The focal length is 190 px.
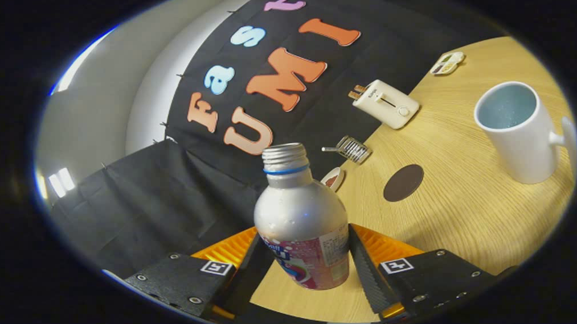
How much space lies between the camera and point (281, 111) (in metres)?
1.008

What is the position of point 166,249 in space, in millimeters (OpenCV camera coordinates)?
(-684, 550, 754)

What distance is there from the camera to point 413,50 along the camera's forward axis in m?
0.563

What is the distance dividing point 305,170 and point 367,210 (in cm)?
41.3

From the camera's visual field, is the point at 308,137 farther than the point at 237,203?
No

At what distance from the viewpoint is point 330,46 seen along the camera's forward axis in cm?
71.2

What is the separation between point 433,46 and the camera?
49.8 cm

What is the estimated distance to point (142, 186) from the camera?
0.968m

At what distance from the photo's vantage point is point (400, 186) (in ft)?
1.191

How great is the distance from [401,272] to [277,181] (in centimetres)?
8.9

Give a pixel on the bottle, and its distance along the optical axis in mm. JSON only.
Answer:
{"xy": [302, 221], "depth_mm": 101}

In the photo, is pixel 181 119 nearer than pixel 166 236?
No

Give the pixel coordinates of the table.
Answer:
[462, 223]

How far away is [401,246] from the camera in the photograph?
0.088 m

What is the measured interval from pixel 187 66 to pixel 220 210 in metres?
1.248

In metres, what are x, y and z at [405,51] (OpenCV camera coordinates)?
(0.530, -0.595, 0.584)

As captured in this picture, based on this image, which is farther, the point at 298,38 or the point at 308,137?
the point at 308,137

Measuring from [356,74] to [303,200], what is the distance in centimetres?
87.8

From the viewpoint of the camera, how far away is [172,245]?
2.599 ft
